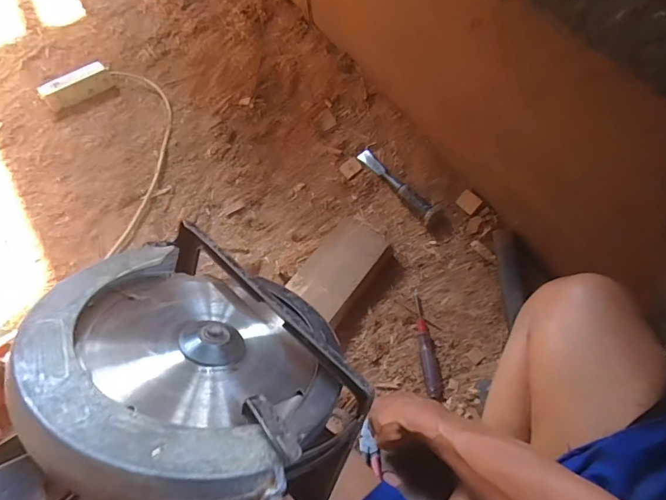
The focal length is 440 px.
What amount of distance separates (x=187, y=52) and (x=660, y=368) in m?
1.26

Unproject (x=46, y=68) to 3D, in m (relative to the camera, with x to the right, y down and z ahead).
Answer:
(-0.764, -0.488, 1.212)

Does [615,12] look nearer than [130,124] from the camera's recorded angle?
Yes

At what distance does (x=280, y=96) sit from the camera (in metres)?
1.07

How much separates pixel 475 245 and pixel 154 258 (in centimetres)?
62.8

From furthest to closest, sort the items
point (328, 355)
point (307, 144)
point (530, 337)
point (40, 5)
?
point (40, 5)
point (307, 144)
point (530, 337)
point (328, 355)

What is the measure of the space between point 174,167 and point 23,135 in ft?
1.31

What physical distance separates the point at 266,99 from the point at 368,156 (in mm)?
312

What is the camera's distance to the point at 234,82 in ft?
3.65

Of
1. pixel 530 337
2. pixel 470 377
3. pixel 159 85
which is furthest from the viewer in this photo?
pixel 159 85

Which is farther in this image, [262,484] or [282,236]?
[282,236]

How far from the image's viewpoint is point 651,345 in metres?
0.44

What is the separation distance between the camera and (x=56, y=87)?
3.635ft

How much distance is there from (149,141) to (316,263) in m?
0.53

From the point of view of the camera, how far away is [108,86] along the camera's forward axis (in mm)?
1146

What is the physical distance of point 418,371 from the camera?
0.75m

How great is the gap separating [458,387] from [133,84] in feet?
3.51

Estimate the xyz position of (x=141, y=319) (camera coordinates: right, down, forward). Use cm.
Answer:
(-13.3, 4.8, 32.1)

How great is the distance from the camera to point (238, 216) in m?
0.93

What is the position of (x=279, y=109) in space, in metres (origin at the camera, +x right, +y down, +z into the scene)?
(-0.127, -0.342, 1.064)

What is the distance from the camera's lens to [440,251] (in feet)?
2.79

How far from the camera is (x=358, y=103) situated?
99.3 cm

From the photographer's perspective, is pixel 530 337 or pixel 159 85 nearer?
pixel 530 337
